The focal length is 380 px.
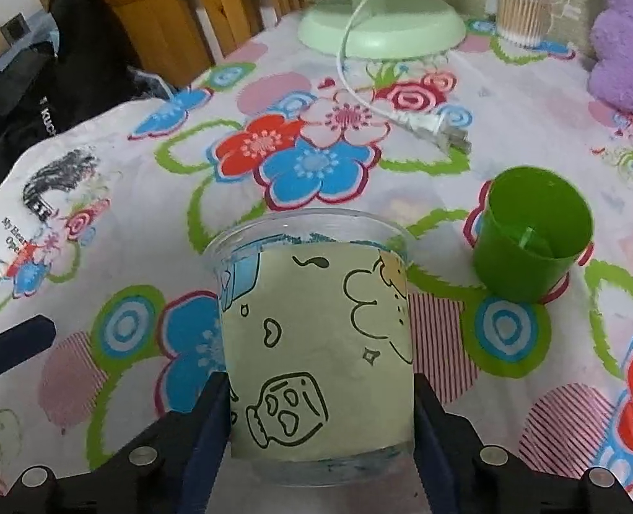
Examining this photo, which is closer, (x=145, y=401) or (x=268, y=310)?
(x=268, y=310)

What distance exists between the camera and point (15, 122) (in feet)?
1.893

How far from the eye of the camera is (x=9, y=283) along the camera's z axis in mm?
239

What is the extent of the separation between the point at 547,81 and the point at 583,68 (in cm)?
7.4

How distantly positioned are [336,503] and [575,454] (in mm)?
111

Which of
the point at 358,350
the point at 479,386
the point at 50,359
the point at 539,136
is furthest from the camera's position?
the point at 539,136

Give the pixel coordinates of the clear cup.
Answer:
[314, 341]

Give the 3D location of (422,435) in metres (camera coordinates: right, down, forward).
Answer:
(0.028, 0.047, 0.091)

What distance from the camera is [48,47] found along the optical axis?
2.185ft

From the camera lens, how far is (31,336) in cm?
15.0

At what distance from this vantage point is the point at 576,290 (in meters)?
0.168

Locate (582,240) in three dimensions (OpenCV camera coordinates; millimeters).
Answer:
(119, -10, 141)

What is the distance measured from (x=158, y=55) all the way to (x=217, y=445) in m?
0.867

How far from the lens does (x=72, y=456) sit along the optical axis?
0.523 ft

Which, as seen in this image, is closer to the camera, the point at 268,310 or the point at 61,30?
the point at 268,310

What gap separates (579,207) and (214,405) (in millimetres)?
171

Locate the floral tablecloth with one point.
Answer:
(428, 164)

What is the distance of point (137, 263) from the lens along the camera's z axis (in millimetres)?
223

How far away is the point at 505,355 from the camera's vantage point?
0.518 ft
